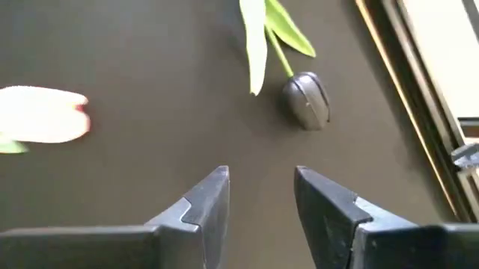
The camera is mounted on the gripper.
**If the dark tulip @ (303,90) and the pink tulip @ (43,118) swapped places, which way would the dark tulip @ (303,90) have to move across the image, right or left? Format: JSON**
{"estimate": "left"}

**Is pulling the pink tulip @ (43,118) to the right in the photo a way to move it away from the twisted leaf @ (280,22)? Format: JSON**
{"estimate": "no"}

